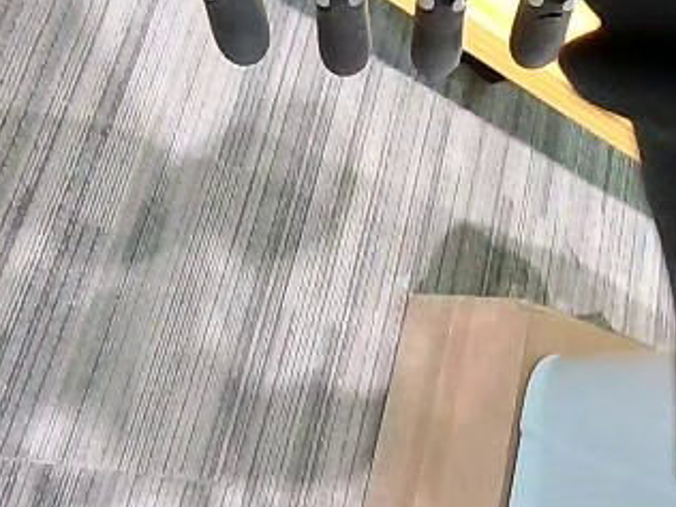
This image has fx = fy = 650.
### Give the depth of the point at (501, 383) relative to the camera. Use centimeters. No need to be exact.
60 cm

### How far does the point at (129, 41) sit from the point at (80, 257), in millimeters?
180 mm

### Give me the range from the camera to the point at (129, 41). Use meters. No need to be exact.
0.54 m

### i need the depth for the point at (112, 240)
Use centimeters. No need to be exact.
54 cm

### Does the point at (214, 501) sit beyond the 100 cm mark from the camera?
No

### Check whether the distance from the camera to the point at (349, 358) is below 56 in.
Yes

